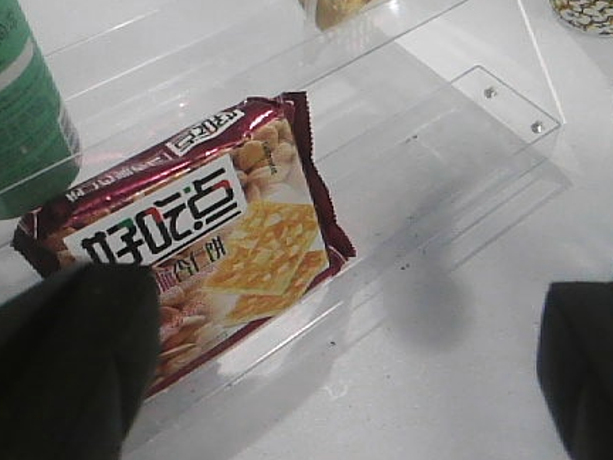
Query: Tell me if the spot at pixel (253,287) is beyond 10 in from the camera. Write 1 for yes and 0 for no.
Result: 1
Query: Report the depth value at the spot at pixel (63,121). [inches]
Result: 13.1 in from the camera.
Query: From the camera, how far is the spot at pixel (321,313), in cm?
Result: It's about 41.6 cm away.
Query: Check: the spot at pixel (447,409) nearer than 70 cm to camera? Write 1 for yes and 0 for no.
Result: 1
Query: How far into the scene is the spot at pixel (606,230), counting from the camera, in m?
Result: Somewhere near 0.433 m.
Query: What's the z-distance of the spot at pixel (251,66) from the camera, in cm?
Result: Roughly 54.9 cm.
